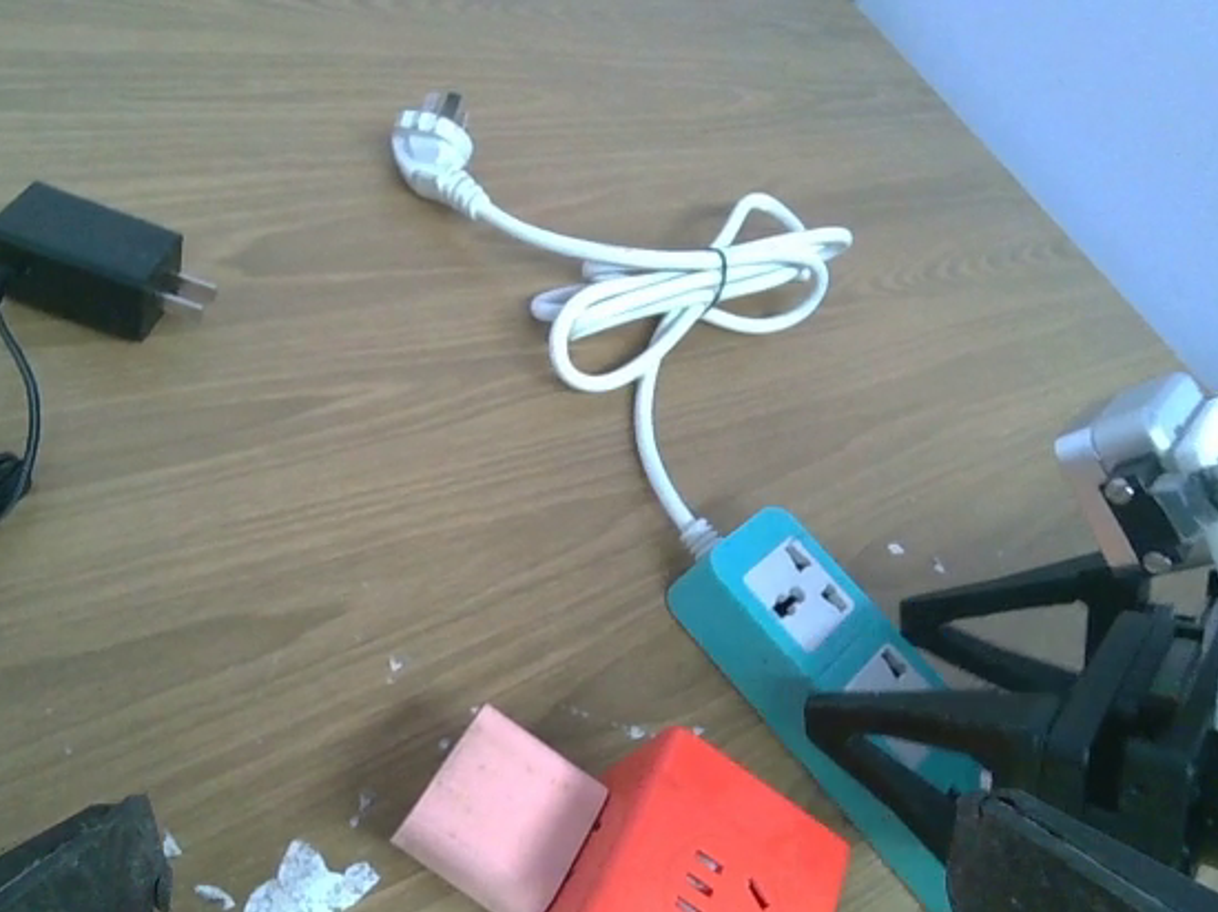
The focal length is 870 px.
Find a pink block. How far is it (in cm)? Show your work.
Pixel: (501, 820)
Edges: (457, 889), (553, 753)
Size in pixels = √((553 − 457)² + (889 − 753)²) = 166 px
Real size ≈ 4.2 cm
Distance from the camera = focal length × real size / size in pixels = 870 × 4.2 / 166 = 22.0 cm
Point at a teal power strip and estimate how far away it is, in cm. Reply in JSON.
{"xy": [767, 603], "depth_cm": 29.5}
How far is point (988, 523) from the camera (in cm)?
40.9
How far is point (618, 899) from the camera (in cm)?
19.7
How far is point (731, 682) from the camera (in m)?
0.311
